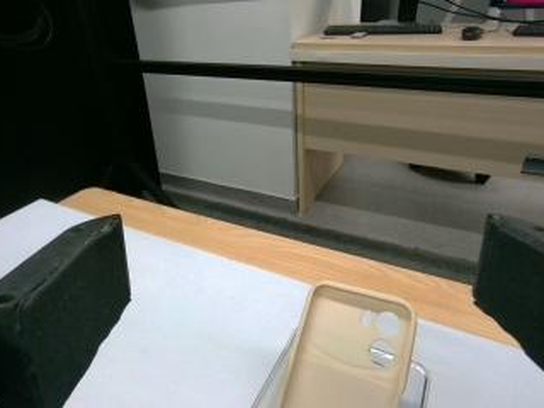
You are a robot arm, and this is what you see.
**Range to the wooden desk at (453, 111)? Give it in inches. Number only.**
48.2

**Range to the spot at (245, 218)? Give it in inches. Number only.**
69.1

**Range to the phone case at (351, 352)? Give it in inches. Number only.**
10.6

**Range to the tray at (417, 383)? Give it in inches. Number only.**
9.7

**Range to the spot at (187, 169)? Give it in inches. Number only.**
76.0

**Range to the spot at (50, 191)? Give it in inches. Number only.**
57.8

